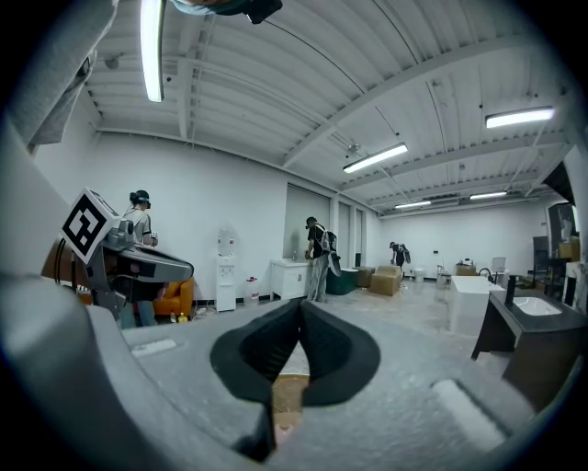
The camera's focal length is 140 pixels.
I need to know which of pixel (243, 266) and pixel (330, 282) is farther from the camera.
Farther: pixel (330, 282)
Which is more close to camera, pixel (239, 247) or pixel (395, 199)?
Pixel (239, 247) is closer.
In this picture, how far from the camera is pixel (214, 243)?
211 centimeters, roughly.
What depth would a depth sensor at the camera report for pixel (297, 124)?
That's 185 centimeters.
